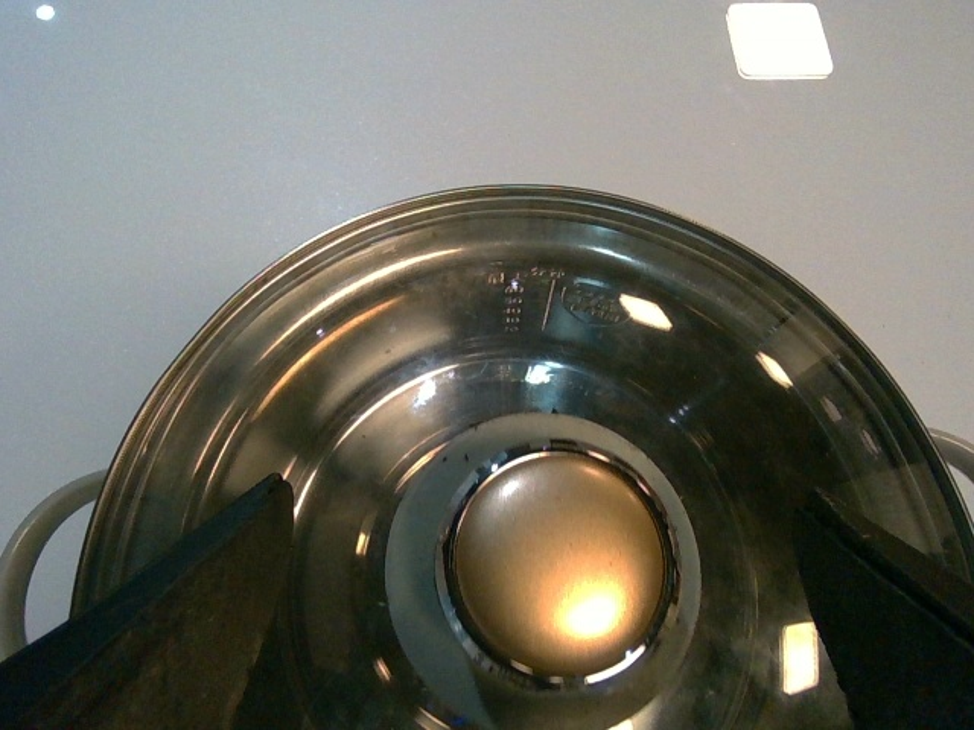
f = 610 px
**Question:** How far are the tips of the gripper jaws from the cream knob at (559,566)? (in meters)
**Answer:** 0.015 m away.

